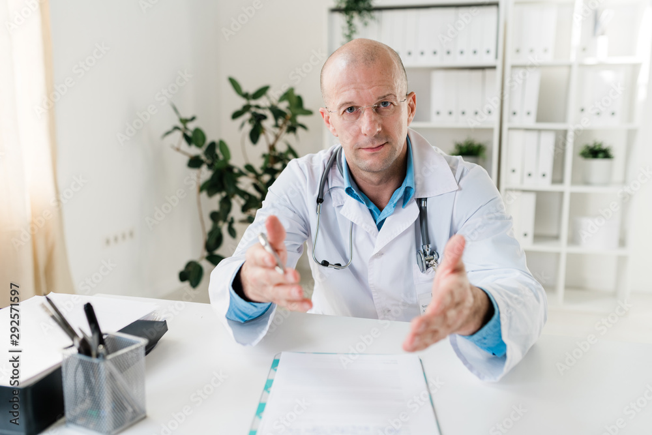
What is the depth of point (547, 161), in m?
2.838
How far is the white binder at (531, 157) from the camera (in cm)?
285.5
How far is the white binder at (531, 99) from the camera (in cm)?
278.3
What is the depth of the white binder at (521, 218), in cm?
291.6
